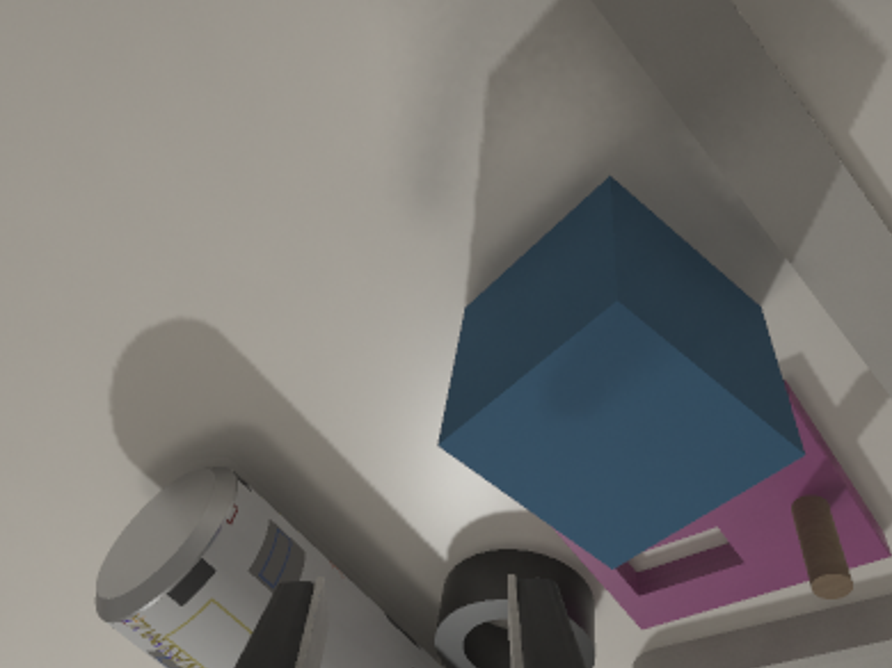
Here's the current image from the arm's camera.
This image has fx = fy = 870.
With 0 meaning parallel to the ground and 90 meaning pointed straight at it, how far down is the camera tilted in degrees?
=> 53
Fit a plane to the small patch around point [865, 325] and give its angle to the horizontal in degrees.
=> 0
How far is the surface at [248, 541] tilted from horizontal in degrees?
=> 83
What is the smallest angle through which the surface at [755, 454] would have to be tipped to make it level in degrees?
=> 0
